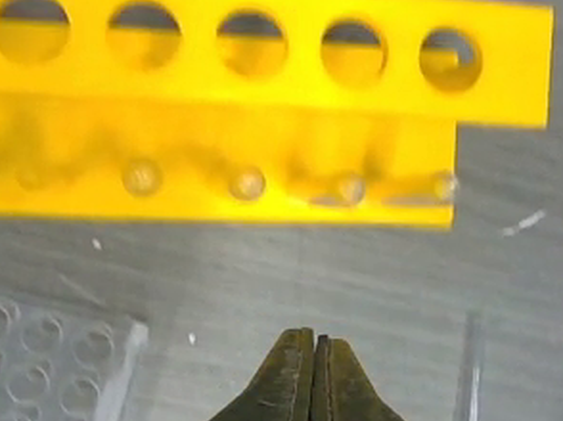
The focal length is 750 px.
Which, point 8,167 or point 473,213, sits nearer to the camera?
point 8,167

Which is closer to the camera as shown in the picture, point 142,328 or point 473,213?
point 142,328

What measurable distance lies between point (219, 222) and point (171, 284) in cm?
3.3

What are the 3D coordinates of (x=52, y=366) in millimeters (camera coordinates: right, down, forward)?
(-93, 64, 308)

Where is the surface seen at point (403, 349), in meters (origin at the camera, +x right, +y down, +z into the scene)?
(0.055, 0.063, 0.335)

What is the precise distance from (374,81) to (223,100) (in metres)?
0.048

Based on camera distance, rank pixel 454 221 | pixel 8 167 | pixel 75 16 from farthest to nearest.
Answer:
pixel 454 221 > pixel 8 167 > pixel 75 16

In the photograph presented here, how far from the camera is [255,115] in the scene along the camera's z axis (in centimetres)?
30.8

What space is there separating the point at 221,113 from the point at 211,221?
0.045 metres

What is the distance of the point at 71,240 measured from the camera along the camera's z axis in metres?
0.311

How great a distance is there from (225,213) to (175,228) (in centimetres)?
2.5

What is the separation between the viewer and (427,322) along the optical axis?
33.7 centimetres

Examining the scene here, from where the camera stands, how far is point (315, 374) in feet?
0.385

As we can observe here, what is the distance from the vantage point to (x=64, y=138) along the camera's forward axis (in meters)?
0.297

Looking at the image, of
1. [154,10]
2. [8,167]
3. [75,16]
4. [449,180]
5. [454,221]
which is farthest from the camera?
[454,221]

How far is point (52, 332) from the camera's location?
0.309 meters

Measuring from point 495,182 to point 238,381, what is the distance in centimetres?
14.6

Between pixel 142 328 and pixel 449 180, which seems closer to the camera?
pixel 449 180

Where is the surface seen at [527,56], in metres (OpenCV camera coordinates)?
(0.080, -0.050, 0.243)

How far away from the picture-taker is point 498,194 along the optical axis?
342 mm

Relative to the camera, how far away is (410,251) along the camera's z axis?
33.5 centimetres

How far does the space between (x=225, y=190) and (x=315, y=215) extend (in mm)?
39

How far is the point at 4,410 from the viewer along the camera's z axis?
305mm
